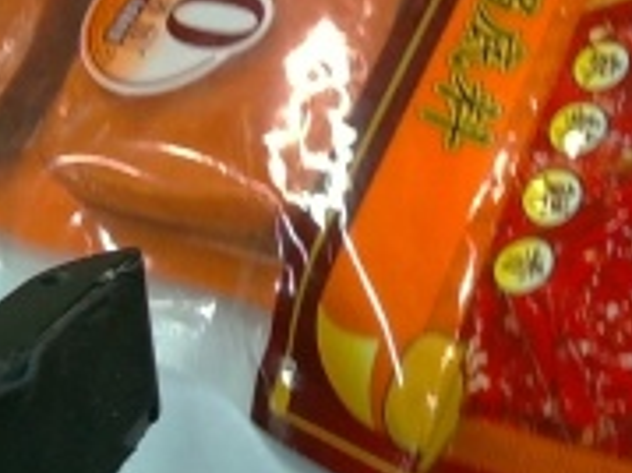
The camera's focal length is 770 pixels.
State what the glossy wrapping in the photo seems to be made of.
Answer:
Thin, shiny plastic film
The point at [206, 19] or the point at [142, 379], which one's closer?
Answer:
the point at [142, 379]
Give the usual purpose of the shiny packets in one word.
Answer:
Packaging
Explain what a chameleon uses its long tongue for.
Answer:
A chameleon shoots out its long, sticky tongue to catch insects.
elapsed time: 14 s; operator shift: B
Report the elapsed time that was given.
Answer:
14 seconds
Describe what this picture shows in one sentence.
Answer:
A close-up of shiny orange and red plastic packets, one with Chinese characters and yellow circles, with a black gripper finger at the lower left.
How much farther off is the orange packet at [104, 37] than the point at [506, 65]?
Answer:
2.5 cm
